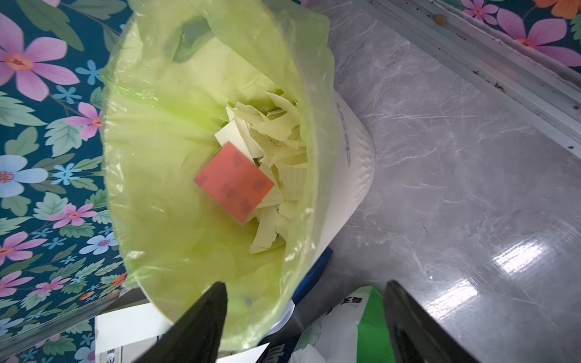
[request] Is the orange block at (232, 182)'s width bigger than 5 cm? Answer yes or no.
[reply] yes
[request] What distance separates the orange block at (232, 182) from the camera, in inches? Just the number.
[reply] 11.9
